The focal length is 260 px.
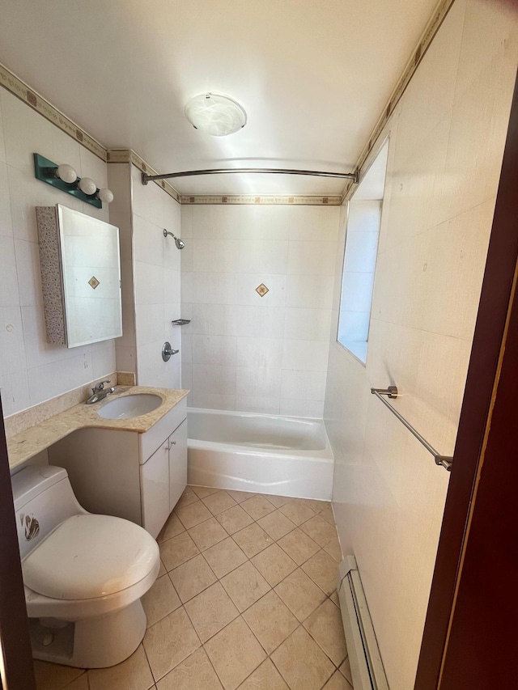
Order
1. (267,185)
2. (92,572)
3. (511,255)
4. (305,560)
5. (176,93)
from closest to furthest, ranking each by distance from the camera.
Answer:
(511,255) < (92,572) < (176,93) < (305,560) < (267,185)

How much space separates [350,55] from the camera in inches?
39.7

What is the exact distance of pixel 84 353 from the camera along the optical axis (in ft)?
5.45

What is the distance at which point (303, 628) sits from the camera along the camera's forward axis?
1.25 meters

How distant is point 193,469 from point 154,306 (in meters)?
1.40

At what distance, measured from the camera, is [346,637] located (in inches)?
46.5

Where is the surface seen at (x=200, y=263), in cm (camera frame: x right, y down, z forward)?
(-59, -82, 266)

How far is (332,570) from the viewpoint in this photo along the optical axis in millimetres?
1534

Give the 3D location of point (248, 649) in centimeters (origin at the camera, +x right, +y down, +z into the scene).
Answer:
(-4, 134, 116)

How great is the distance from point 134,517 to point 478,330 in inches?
69.8

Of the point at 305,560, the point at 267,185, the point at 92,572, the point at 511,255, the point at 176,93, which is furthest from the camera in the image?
the point at 267,185

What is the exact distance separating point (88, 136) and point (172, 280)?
1.15 m

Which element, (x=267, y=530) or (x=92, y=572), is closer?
(x=92, y=572)

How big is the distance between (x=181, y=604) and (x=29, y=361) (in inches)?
56.4

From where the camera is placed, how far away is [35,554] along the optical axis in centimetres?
105

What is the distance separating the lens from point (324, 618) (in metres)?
1.29

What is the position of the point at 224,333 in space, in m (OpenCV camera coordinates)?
(-0.36, -0.12, 2.76)

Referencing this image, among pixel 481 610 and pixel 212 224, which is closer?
pixel 481 610

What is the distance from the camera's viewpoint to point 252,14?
0.87m

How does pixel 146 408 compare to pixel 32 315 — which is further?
pixel 146 408

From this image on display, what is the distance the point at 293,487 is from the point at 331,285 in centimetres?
183

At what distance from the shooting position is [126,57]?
105 centimetres

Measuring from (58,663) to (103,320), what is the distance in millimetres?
1585
